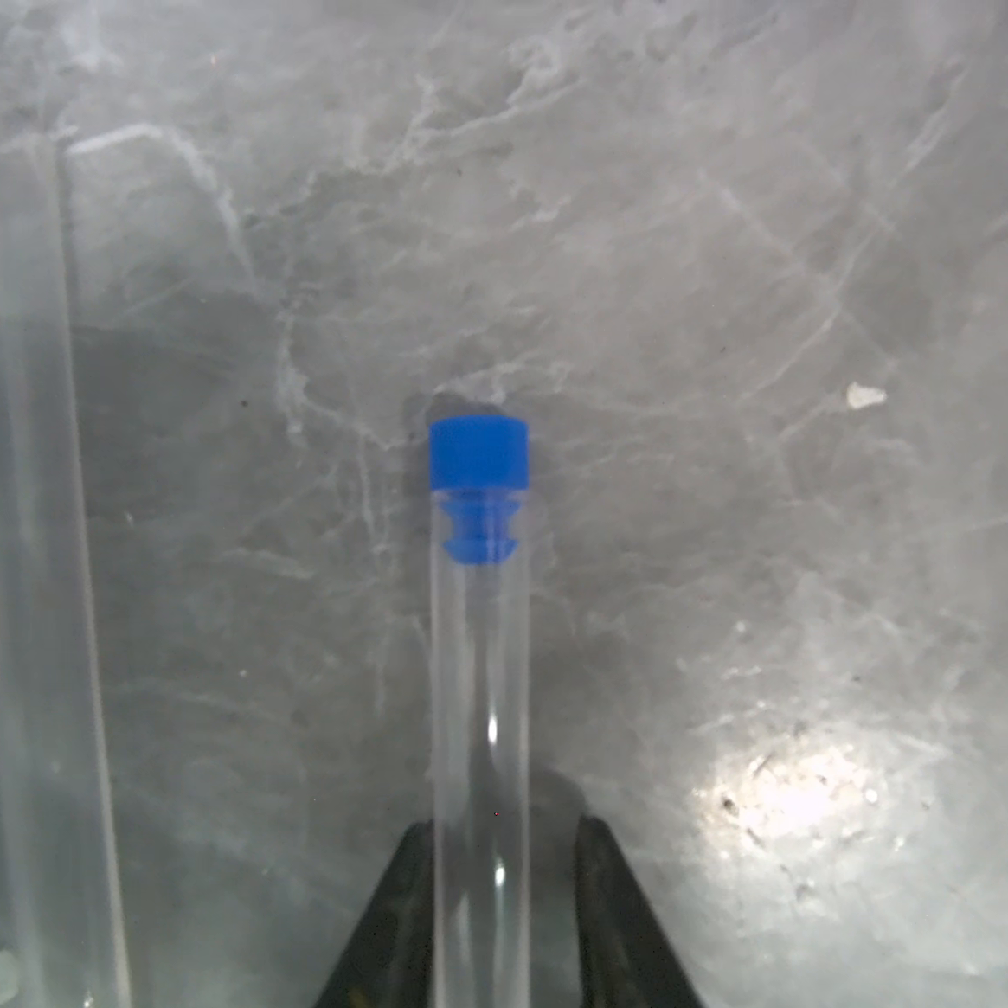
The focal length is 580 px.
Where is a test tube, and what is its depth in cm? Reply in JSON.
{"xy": [482, 452], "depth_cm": 8.6}
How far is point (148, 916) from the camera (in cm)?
9.9
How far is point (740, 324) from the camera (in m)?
0.094
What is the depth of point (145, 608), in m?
0.099
